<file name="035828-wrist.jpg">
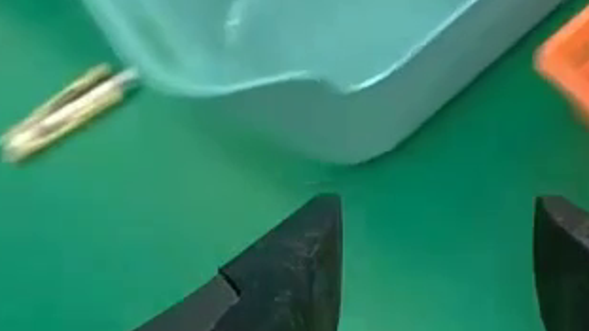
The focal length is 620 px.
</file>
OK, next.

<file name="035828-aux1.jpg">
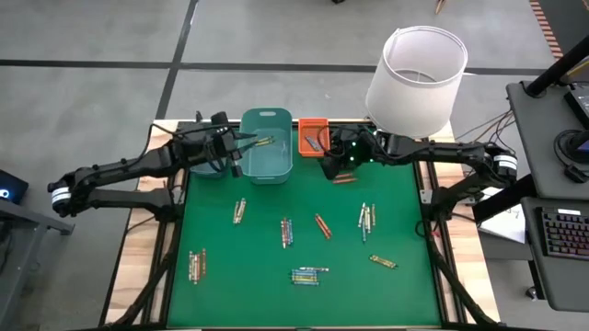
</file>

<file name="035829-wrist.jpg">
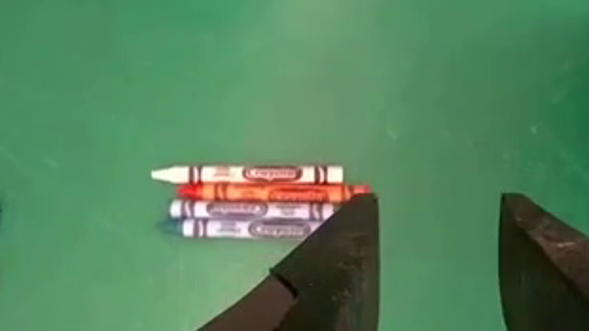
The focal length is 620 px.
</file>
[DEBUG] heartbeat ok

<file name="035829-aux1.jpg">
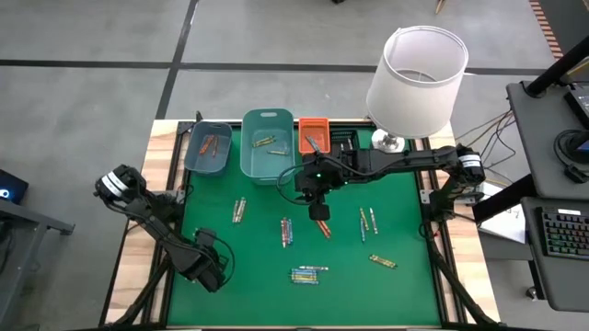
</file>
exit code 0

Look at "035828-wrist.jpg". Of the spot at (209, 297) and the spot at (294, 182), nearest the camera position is the spot at (209, 297).
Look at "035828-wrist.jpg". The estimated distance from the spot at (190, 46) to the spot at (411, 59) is 0.128 metres.
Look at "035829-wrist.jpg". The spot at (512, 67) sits 0.315 metres from the camera.
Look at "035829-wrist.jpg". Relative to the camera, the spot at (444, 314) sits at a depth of 0.286 metres.
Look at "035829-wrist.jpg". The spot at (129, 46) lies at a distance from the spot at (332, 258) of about 0.285 metres.
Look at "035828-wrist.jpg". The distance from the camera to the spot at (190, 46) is 0.316 metres.
